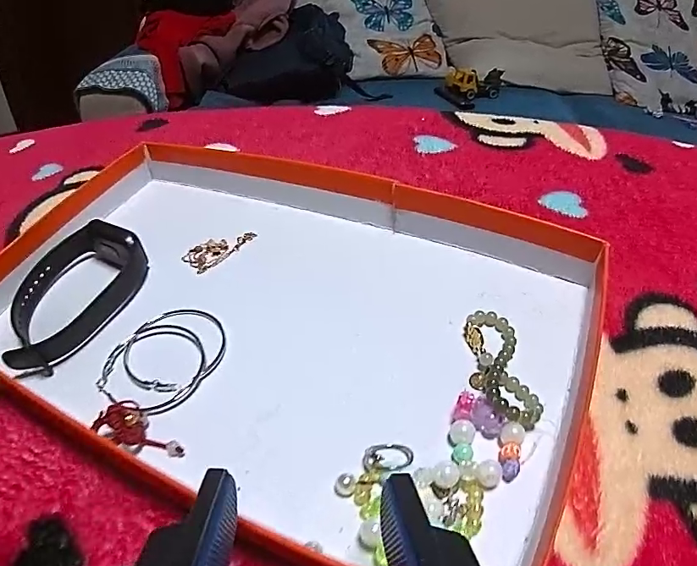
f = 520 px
(1) Under 70 cm from the camera, the spot at pixel (x=130, y=50)? Return a boolean.
Solution: false
(2) What depth does the camera see the spot at pixel (x=397, y=128) at? Answer in a sentence.
Solution: Looking through the camera, the spot at pixel (x=397, y=128) is about 40 cm away.
(3) Which of the spot at pixel (x=666, y=13) or the spot at pixel (x=204, y=532) is the shorter distance from the camera? Answer in a sentence.
Solution: Weighing the spot at pixel (x=666, y=13) against the spot at pixel (x=204, y=532) for camera distance, the nearer is the spot at pixel (x=204, y=532).
(4) Estimate the camera's range to the spot at pixel (x=531, y=45). Answer in a sentence.
Solution: The estimated depth of the spot at pixel (x=531, y=45) from the camera is 149 cm.
(5) Give the 3D distance separating the spot at pixel (x=559, y=466) and the spot at pixel (x=130, y=50). Answer in a sentence.
Solution: A straight line from the spot at pixel (x=559, y=466) to the spot at pixel (x=130, y=50) would be 152 cm long.
